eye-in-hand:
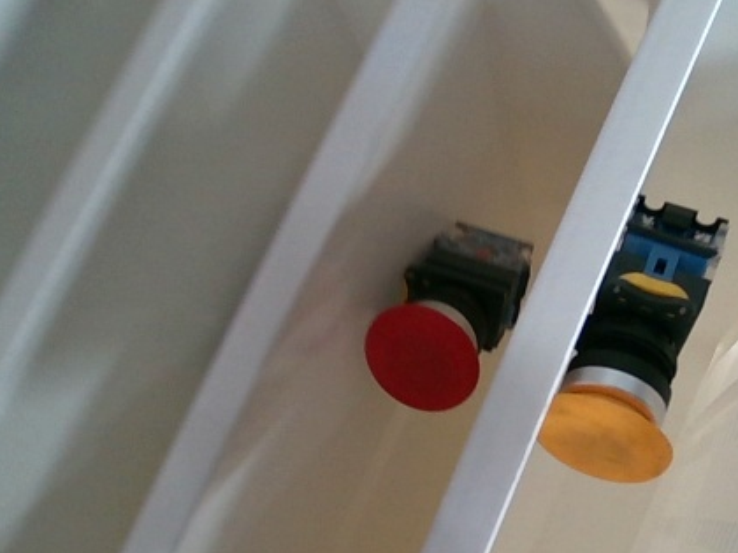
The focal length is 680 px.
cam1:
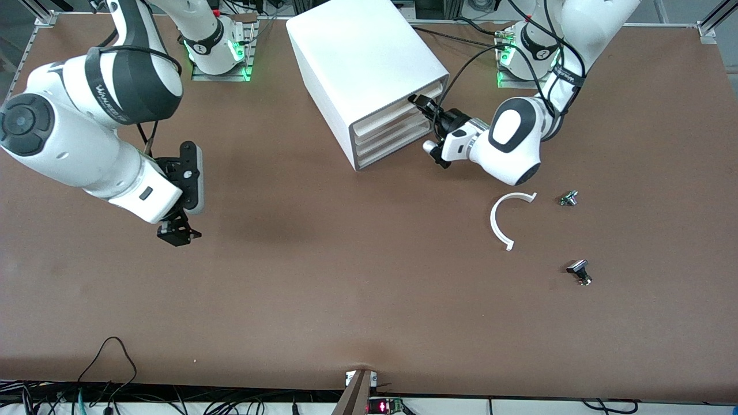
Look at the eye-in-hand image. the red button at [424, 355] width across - 35 mm
